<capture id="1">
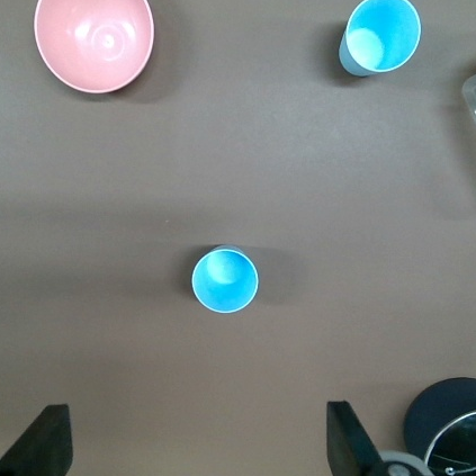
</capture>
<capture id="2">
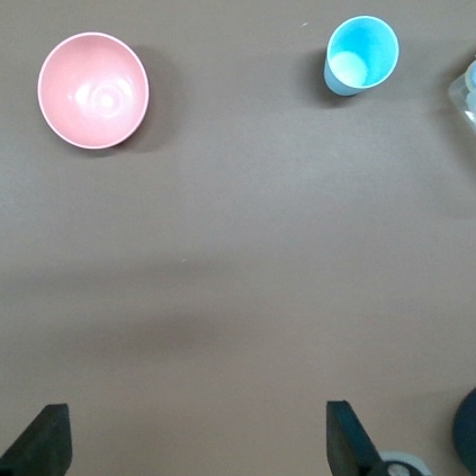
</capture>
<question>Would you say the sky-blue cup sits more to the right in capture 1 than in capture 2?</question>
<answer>no</answer>
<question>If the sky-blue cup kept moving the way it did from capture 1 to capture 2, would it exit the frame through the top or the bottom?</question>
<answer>the top</answer>
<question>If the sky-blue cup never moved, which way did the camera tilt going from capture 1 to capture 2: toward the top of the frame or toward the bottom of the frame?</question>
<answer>toward the bottom of the frame</answer>
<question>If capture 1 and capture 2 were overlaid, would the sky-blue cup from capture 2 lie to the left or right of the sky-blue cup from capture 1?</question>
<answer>right</answer>
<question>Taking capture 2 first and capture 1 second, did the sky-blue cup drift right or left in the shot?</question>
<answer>left</answer>
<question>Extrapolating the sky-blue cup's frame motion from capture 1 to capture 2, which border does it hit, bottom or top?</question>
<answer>top</answer>
